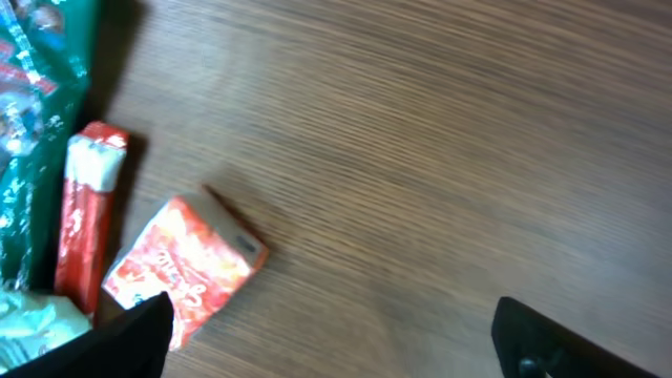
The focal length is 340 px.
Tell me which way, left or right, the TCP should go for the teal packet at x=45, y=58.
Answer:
Left
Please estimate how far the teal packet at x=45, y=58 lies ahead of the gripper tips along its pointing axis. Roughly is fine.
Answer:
10 cm
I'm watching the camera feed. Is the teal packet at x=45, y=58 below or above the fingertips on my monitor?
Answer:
Above
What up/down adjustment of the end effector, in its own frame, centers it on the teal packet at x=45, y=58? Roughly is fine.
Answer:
Up 6 cm
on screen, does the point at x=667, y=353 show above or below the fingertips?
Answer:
Below
